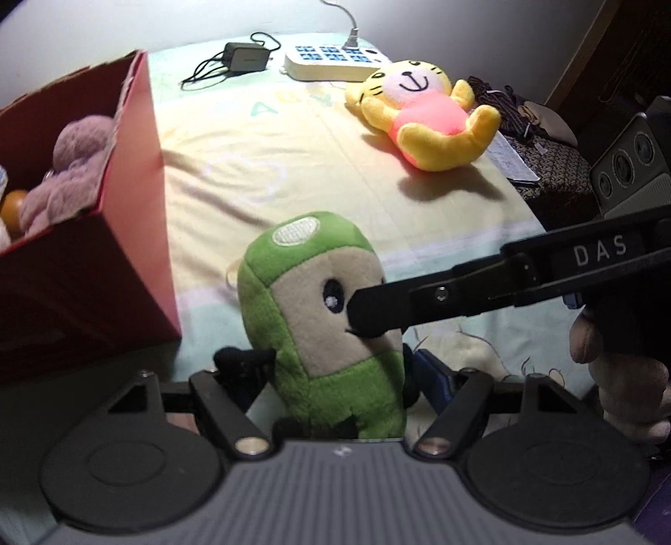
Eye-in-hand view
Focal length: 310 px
Question: Which one is closer to the lens, the surface at (x=536, y=369) or the surface at (x=107, y=190), in this image?
Answer: The surface at (x=107, y=190).

Question: Looking at this photo, what's the depth of the surface at (x=542, y=344)?
Answer: 24.1 centimeters.

Question: From where this photo was taken, how far away is the surface at (x=594, y=402)?
Answer: 22.0 centimeters.

